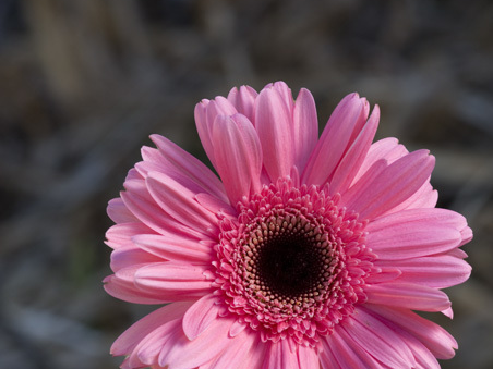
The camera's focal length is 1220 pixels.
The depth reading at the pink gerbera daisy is 33.3 cm.
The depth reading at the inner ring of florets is 33.2 cm.
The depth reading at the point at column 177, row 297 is 30.6 cm.
